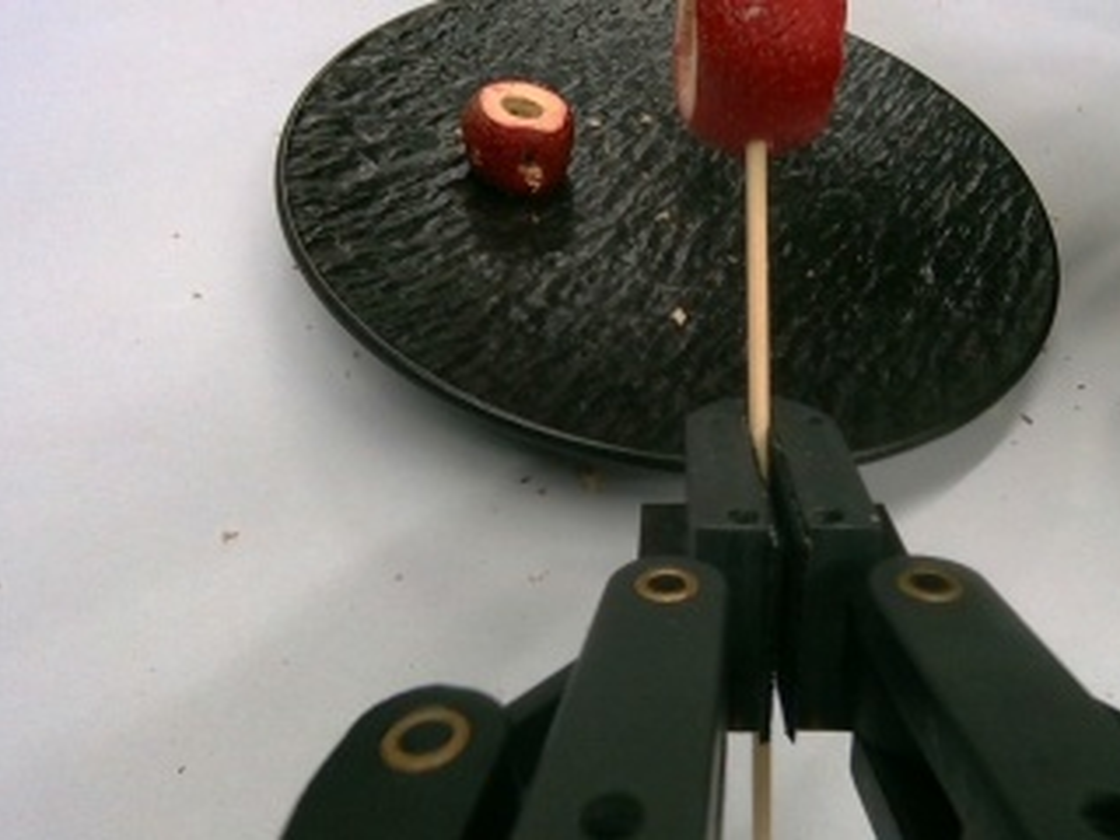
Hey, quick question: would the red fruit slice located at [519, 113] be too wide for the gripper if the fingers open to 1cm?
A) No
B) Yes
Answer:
B
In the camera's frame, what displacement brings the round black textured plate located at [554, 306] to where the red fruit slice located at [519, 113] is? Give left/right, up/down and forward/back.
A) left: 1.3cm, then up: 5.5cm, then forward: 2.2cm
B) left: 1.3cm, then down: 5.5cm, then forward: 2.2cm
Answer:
A
